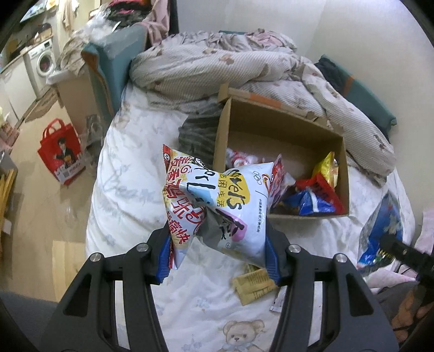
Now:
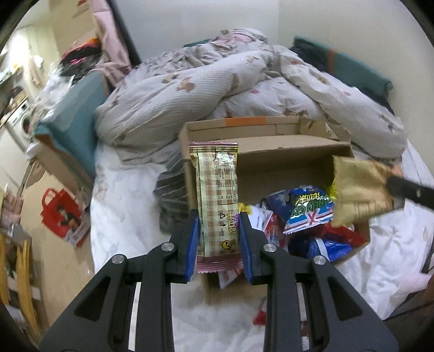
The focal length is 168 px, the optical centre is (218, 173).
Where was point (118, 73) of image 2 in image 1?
[158, 34]
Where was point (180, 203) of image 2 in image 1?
[203, 139]
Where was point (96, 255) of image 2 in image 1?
[101, 174]
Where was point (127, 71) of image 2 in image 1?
[164, 36]
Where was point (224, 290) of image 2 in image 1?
hidden
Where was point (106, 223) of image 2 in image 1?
[122, 147]
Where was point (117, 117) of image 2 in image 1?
[158, 66]
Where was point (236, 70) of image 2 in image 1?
[268, 62]
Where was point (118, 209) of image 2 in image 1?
[138, 138]
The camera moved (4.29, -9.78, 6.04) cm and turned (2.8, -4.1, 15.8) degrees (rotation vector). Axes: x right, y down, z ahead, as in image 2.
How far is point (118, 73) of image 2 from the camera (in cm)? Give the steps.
Match in image 1: (158, 34)
Lens distortion: too large to triangulate
Estimated depth ≈ 62.8 cm
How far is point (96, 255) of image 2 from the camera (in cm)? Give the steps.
Match in image 1: (101, 174)
Lens distortion: too large to triangulate
Estimated depth ≈ 26.0 cm
